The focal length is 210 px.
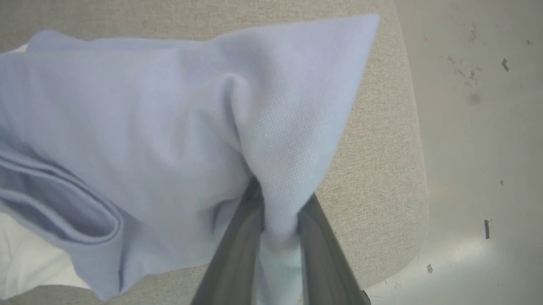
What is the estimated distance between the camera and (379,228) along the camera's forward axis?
0.745ft

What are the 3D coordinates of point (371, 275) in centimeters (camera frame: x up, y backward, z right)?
(-13.3, -22.1, 10.9)

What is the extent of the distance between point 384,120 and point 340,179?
0.093 meters

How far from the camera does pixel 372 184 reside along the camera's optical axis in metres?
0.229

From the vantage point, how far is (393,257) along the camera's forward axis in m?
0.231

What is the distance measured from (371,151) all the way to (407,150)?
5.2 cm

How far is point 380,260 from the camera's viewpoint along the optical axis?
225mm

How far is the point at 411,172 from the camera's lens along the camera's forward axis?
0.245 metres

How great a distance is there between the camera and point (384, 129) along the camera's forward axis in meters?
0.240

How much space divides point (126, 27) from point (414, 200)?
1.129ft

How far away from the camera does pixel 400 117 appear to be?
9.79 inches

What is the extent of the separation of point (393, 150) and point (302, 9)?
0.188 m

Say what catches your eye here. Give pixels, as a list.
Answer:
- garment [182,126]

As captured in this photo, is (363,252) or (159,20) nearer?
(159,20)

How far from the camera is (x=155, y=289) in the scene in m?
0.171

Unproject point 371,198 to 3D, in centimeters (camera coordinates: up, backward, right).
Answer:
(-5.0, -22.7, 11.0)

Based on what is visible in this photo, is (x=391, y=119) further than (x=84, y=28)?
Yes
